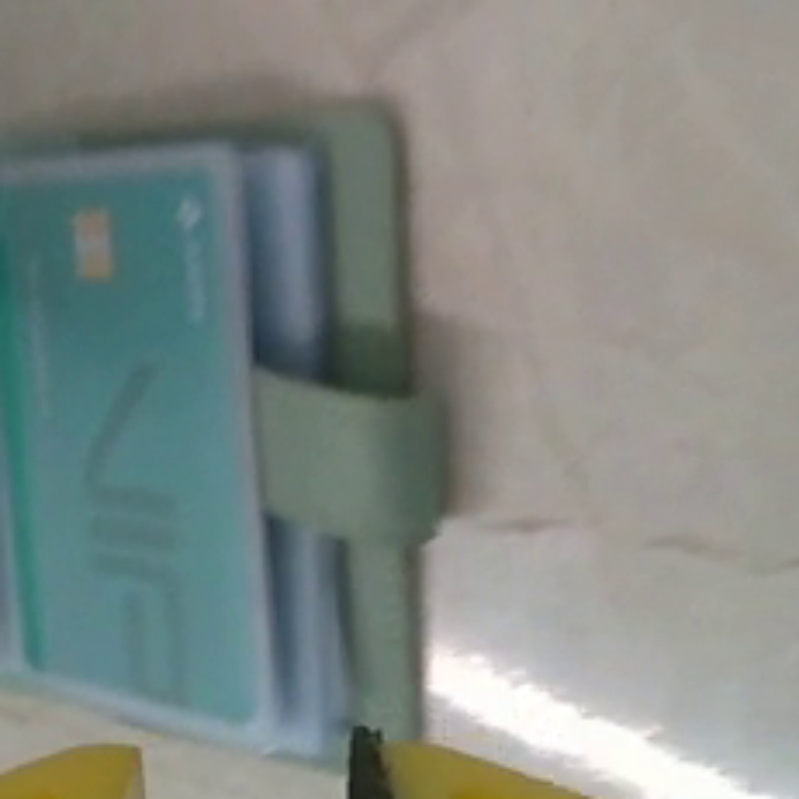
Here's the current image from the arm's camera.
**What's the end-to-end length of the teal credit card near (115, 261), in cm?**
The overall length of the teal credit card near (115, 261) works out to 8.8 centimetres.

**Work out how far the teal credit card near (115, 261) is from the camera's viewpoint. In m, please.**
From the viewpoint of this photo, the teal credit card near (115, 261) is 0.215 metres away.

